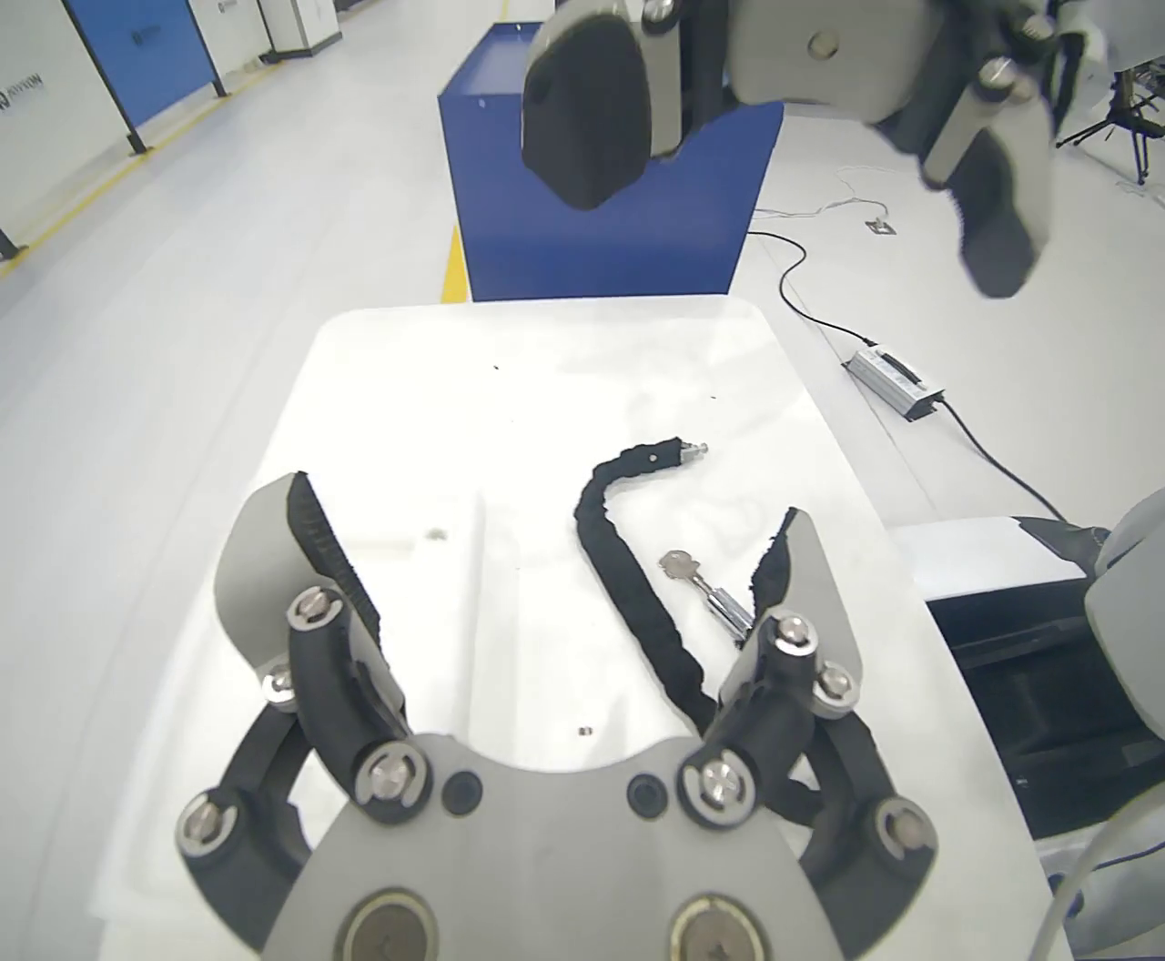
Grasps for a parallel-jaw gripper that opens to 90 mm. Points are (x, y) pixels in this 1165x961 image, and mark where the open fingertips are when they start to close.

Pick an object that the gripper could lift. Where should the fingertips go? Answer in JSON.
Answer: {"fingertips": [[651, 432], [672, 475]]}

